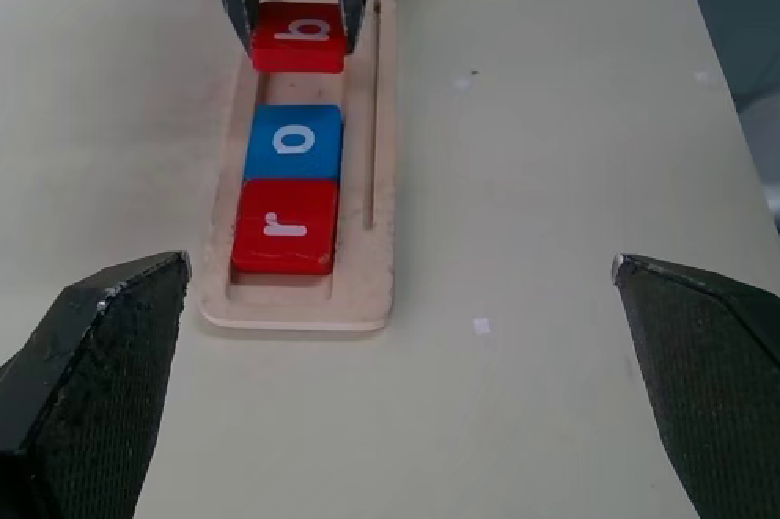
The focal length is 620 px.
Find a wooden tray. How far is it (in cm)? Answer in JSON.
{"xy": [348, 299], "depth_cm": 18.2}
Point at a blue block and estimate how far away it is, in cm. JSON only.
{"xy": [294, 142], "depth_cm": 20.5}
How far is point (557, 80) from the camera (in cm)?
22.1
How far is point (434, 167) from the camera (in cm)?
20.5
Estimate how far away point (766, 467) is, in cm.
6.7
